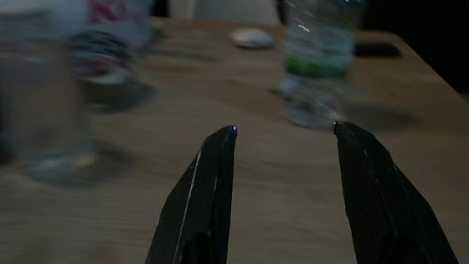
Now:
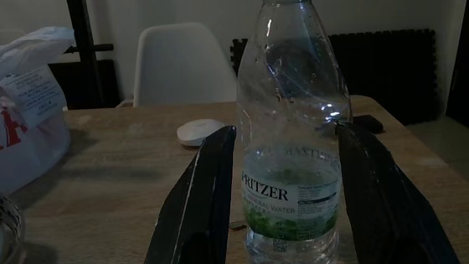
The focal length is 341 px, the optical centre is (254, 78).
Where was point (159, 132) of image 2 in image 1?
[218, 37]
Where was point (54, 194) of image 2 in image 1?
[146, 61]
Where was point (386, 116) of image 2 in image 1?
[407, 50]
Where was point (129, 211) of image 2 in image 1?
[199, 75]
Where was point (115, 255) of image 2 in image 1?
[192, 94]
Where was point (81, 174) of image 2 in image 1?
[162, 53]
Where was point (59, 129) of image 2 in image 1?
[147, 21]
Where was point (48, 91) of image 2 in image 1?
out of view
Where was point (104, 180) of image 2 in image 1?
[179, 58]
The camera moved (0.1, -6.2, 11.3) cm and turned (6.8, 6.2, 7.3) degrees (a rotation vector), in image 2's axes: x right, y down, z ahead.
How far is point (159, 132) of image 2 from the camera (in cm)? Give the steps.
Match in image 1: (218, 37)
Lens distortion: small
Without the rotation = (218, 37) rotated by (-6.8, -6.2, -7.3) degrees = (178, 85)
Parallax in y = 85 − 132 = -47 px
Pixels from centre = 85 − 78 = 7 px
Depth = (focal length × move down − pixels from centre × move ahead) ÷ parallax = (341 × (-6.2) − 7 × 11.3) ÷ (-47) = (-2114.2 − 79.1) ÷ (-47) = -2193.3 ÷ (-47) = 46.7 cm
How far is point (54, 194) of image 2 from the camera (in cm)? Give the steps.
Match in image 1: (146, 61)
Lens distortion: small
Without the rotation = (146, 61) rotated by (-6.8, -6.2, -7.3) degrees = (105, 119)
Parallax in y = 119 − 194 = -75 px
Pixels from centre = 119 − 78 = 41 px
Depth = (focal length × move down − pixels from centre × move ahead) ÷ parallax = (341 × (-6.2) − 41 × 11.3) ÷ (-75) = (-2114.2 − 463.3) ÷ (-75) = -2577.5 ÷ (-75) = 34.4 cm
